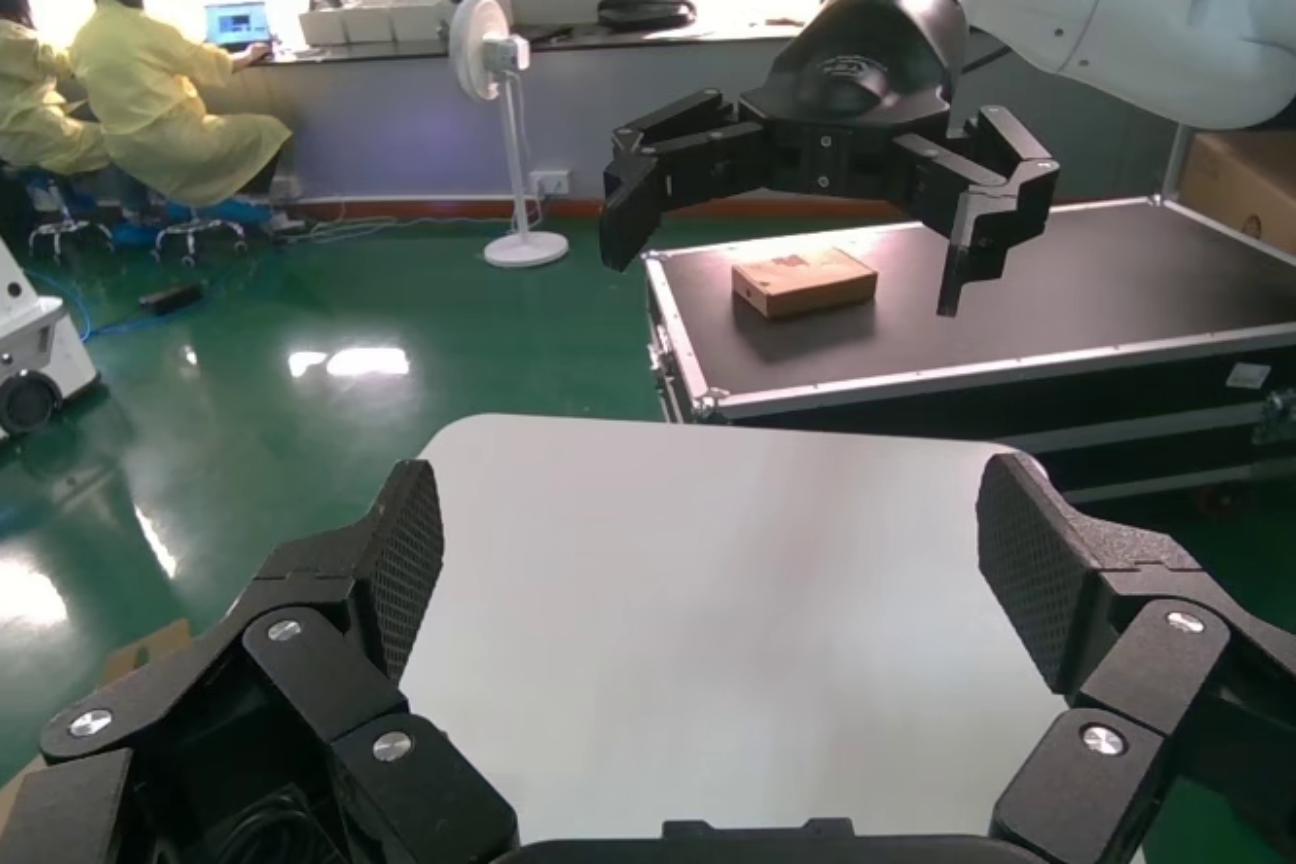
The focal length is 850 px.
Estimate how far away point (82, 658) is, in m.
1.722
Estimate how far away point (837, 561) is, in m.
0.683
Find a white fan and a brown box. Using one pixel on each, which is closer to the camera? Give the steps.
White fan: pixel (489, 51), depth ≈ 283.6 cm
Brown box: pixel (792, 285), depth ≈ 161.4 cm
Comparison: 161.4 < 283.6
Answer: brown box
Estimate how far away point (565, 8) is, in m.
3.221
